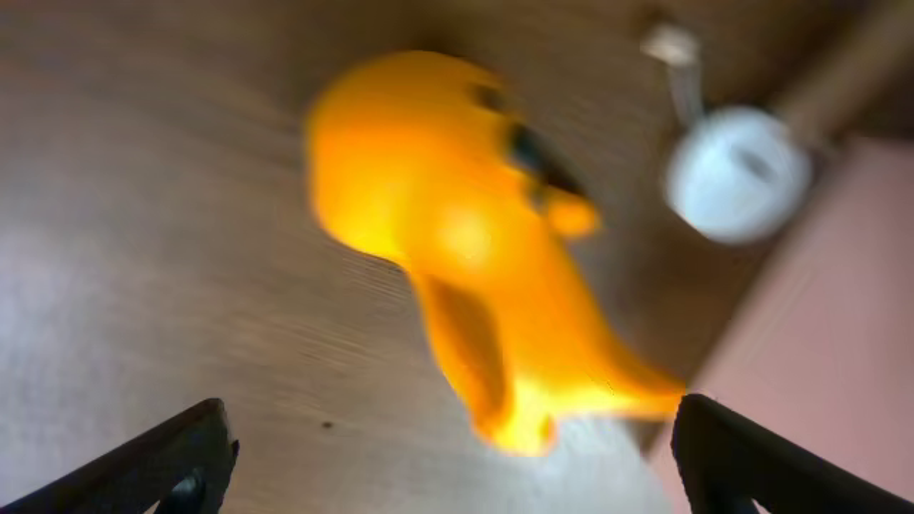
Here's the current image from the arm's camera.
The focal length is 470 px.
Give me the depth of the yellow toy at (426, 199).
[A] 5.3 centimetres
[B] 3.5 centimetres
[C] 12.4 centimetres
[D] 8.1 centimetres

C

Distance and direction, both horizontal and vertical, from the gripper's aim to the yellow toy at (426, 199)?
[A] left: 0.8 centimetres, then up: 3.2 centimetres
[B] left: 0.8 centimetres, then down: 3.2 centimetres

A

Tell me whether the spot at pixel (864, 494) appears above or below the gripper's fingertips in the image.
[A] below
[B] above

A

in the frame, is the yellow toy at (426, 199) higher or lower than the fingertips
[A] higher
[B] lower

A

